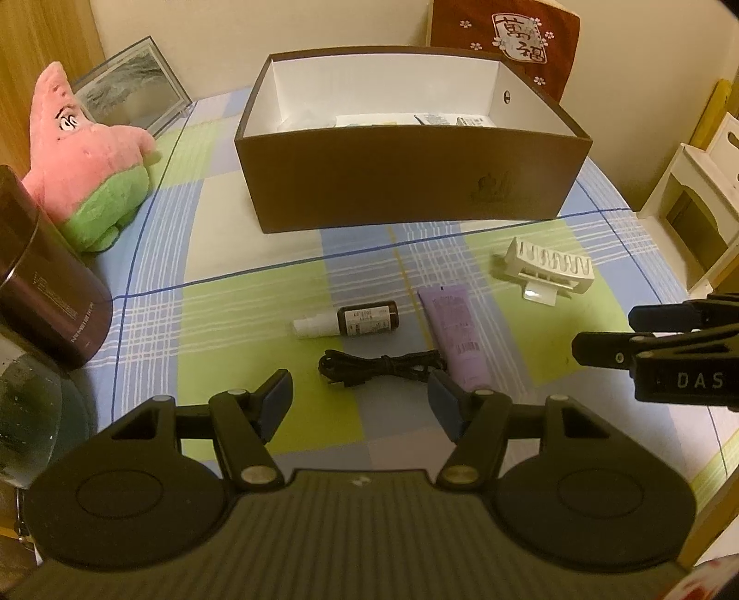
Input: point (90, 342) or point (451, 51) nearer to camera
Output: Point (90, 342)
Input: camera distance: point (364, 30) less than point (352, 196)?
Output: No
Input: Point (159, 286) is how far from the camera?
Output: About 31.4 centimetres
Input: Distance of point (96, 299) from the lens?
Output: About 26.9 centimetres
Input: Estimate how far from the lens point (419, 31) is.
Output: About 53.1 centimetres
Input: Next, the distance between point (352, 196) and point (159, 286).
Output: About 21.8 centimetres
